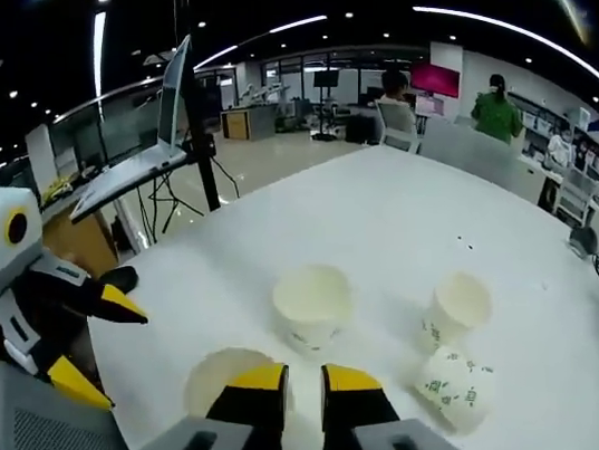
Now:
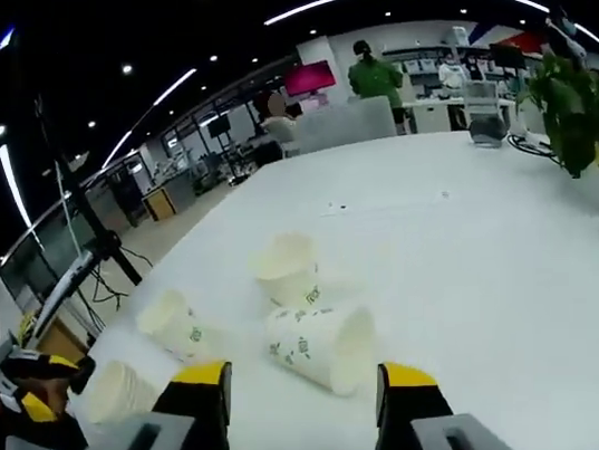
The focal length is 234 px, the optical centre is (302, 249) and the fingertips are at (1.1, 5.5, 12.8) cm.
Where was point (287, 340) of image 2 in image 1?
[456, 385]
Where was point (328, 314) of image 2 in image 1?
[490, 374]
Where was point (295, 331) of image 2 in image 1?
[465, 378]
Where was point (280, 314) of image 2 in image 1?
[449, 355]
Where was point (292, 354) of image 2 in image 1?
[456, 398]
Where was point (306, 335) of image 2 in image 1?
[475, 387]
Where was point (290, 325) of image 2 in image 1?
[461, 371]
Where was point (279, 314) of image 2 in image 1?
[448, 354]
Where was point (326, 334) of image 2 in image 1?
[488, 392]
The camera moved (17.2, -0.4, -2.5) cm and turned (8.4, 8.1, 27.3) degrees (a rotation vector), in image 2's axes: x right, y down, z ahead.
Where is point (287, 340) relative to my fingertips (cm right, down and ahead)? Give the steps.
Same point in image 1: (456, 385)
Lens distortion: too large to triangulate
Depth by eye ≈ 17.8 cm
Right of the camera ≈ -1.2 cm
Down from the camera ≈ 7.4 cm
From the fingertips = (right, down, depth) − fingertips = (-1.2, 7.4, 17.8) − (1.1, 5.5, 12.8) = (-2.3, 1.9, 5.0) cm
If I closed now, would that point be between the fingertips? no
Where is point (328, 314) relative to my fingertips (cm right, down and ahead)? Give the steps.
Same point in image 1: (490, 374)
Lens distortion: too large to triangulate
Depth by eye ≈ 17.8 cm
Right of the camera ≈ 2.0 cm
Down from the camera ≈ 5.1 cm
From the fingertips = (right, down, depth) − fingertips = (2.0, 5.1, 17.8) − (1.1, 5.5, 12.8) = (0.9, -0.4, 5.0) cm
If I closed now, would that point be between the fingertips? no
